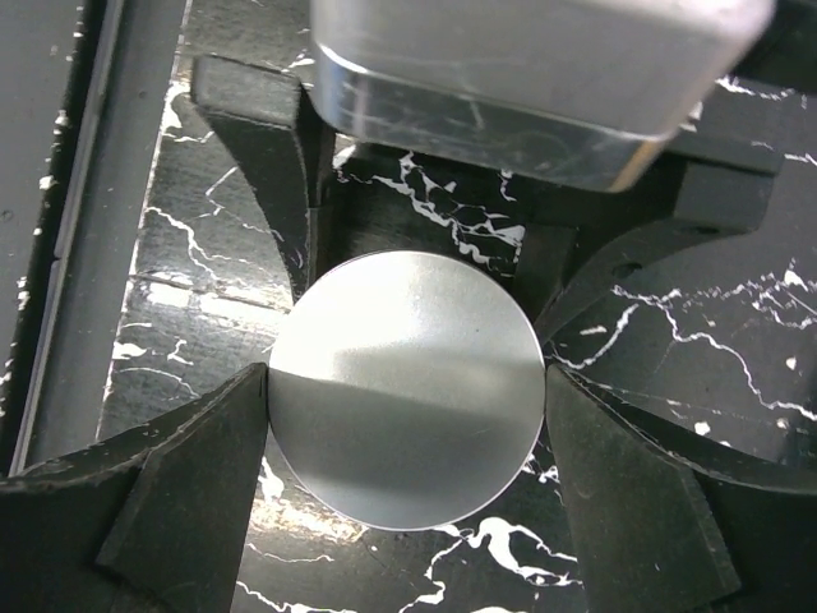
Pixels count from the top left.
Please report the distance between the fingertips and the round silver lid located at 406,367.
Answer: 7 millimetres.
